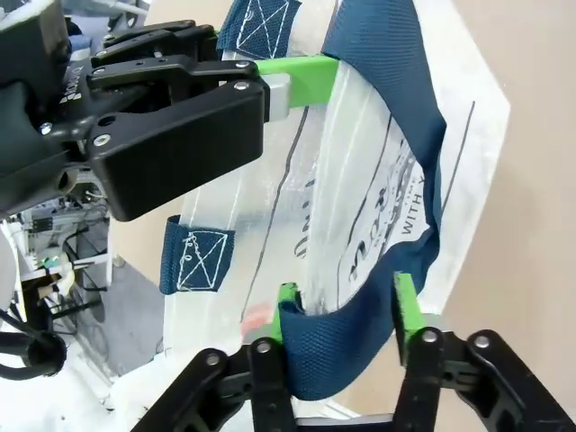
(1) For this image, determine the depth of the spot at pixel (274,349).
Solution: 0.096 meters.
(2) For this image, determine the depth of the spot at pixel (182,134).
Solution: 0.100 meters.
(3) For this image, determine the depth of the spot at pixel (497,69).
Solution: 0.265 meters.
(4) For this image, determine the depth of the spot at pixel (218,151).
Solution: 0.112 meters.
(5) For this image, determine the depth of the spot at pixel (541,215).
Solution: 0.253 meters.
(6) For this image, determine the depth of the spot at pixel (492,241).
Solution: 0.283 meters.
